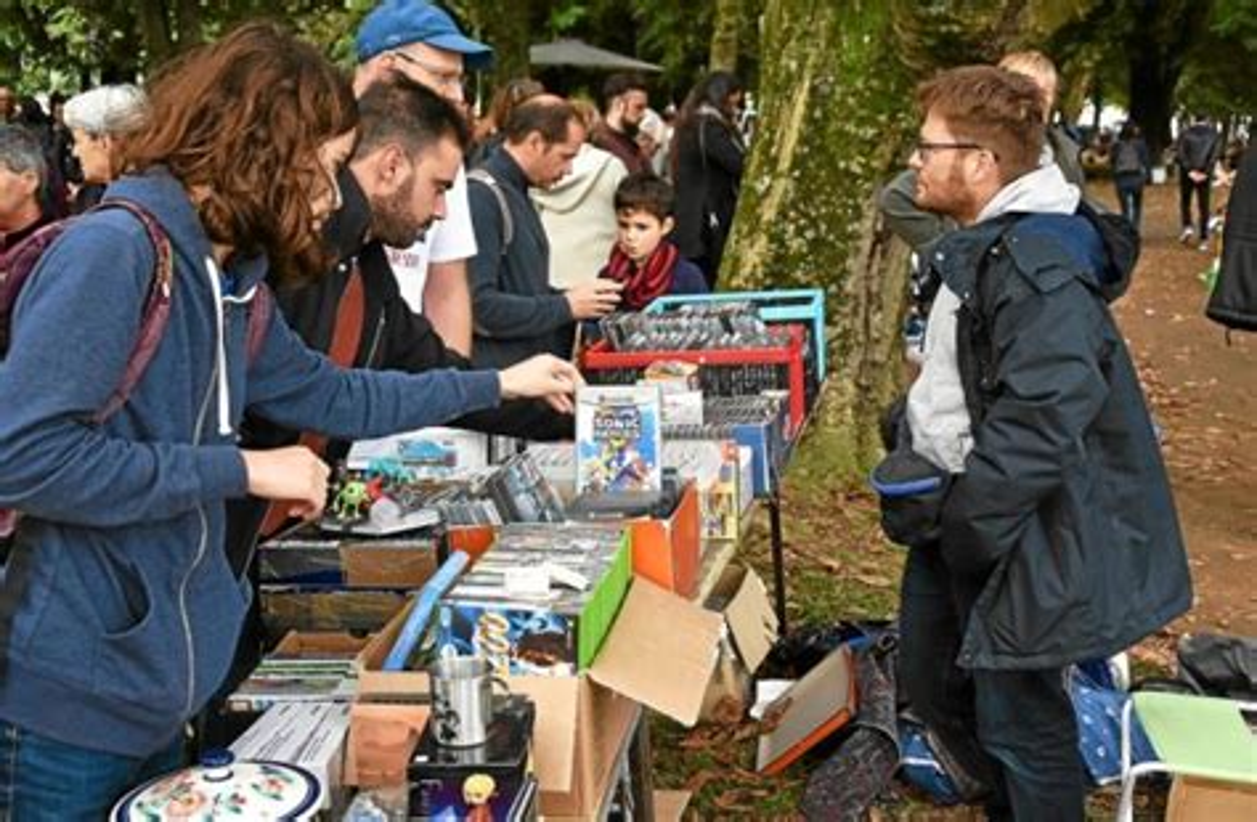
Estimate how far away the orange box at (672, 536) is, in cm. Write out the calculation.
Edge pixels: (686, 483), (690, 598)
Actual span ≈ 22.0 cm
Span in the image = √((690 − 686)² + (598 − 483)²) = 115 px
Focal length ≈ 1550 px
Distance from the camera = focal length × actual span ÷ span in the image = 1550 × 22.0 ÷ 115 = 296.5 cm
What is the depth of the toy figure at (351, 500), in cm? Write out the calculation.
Edge pixels: (351, 479), (351, 522)
Actual span ≈ 9.1 cm
Span in the image = 522 − 479 = 43 px
Distance from the camera = focal length × actual span ÷ span in the image = 1550 × 9.1 ÷ 43 = 328.0 cm
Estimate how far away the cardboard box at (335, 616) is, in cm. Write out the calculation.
Edge pixels: (260, 601), (407, 603)
Actual span ≈ 28.9 cm
Span in the image = √((407 − 260)² + (603 − 601)²) = 147 px
Distance from the camera = focal length × actual span ÷ span in the image = 1550 × 28.9 ÷ 147 = 304.7 cm
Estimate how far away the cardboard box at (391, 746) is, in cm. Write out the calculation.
Edge pixels: (385, 703), (385, 787)
Actual span ≈ 12.6 cm
Span in the image = 787 − 703 = 84 px
Distance from the camera = focal length × actual span ÷ span in the image = 1550 × 12.6 ÷ 84 = 232.5 cm
